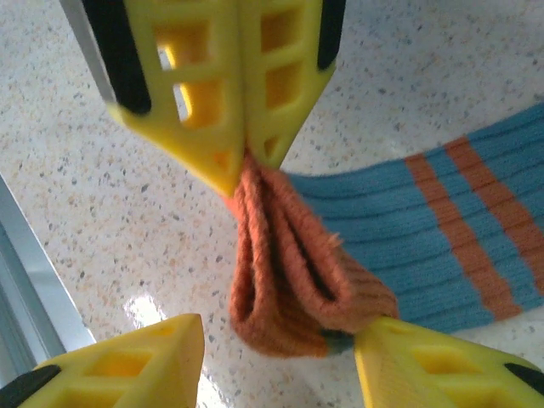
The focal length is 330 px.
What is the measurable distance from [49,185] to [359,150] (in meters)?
0.180

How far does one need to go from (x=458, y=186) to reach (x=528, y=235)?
0.030 meters

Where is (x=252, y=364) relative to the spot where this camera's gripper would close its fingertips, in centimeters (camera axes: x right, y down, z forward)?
(-1.0, 3.0, 4.3)

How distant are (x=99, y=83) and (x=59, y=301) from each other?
17.2cm

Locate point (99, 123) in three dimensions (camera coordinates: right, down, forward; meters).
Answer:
(-0.110, -0.053, 0.209)

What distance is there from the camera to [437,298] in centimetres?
12.2

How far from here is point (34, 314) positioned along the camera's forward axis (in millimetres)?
187

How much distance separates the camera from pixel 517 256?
123 millimetres

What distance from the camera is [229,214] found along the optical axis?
16.5cm

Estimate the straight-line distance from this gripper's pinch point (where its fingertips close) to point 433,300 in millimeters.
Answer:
64

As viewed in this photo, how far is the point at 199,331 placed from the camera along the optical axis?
0.293 ft

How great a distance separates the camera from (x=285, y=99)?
0.080m

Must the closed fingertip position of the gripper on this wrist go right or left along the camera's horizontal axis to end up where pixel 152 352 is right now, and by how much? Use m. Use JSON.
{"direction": "left", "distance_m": 0.027}

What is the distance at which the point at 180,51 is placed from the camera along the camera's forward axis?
6.5cm

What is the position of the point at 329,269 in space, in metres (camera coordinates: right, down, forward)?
(0.011, 0.012, 0.064)

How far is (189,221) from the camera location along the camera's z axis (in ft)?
0.551

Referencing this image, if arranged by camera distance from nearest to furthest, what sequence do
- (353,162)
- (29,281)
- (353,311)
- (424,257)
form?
(353,311), (424,257), (353,162), (29,281)

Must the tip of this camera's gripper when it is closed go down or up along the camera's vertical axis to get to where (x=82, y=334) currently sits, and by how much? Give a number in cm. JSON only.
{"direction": "down", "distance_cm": 3.2}

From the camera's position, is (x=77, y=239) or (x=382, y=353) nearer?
(x=382, y=353)

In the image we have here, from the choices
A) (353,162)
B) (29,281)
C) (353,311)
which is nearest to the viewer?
(353,311)

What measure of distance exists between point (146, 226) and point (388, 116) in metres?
0.136

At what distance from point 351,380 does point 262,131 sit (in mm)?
102

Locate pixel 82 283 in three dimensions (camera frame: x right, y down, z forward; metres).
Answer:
(-0.097, 0.038, 0.167)

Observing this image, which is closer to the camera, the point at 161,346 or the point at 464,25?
the point at 161,346

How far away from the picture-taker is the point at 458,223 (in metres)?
0.131

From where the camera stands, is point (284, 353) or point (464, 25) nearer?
point (284, 353)

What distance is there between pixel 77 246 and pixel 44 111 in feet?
0.368
